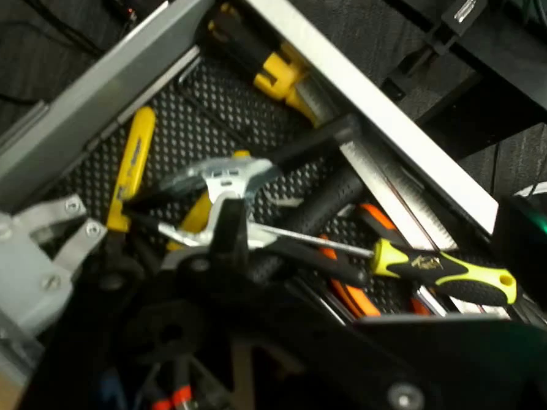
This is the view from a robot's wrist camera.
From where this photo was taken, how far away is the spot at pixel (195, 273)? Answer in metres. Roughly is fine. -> Approximately 0.11 metres
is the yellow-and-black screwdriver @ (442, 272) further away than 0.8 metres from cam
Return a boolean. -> False
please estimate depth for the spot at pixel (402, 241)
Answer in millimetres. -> Approximately 351 millimetres
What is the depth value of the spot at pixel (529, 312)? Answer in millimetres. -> Approximately 340 millimetres
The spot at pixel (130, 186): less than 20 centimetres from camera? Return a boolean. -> False
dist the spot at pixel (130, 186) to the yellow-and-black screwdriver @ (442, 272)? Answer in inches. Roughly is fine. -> Approximately 10 inches
